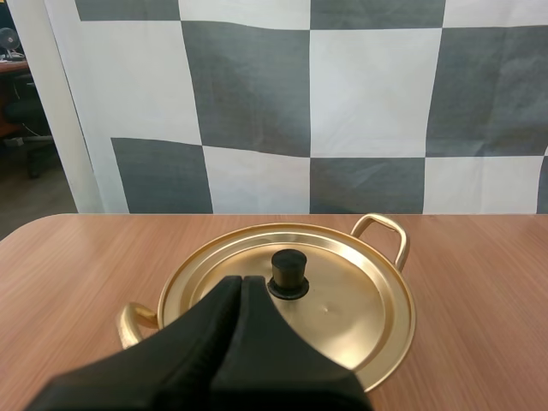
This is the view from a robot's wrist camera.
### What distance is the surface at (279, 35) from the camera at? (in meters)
About 0.407 m.

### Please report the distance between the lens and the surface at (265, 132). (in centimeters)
About 44.4 cm.

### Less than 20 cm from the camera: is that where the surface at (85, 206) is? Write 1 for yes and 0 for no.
0

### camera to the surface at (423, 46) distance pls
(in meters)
About 0.402 m.

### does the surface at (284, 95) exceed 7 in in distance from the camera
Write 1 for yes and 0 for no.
1

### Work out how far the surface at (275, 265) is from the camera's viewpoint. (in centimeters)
About 22.3 cm.

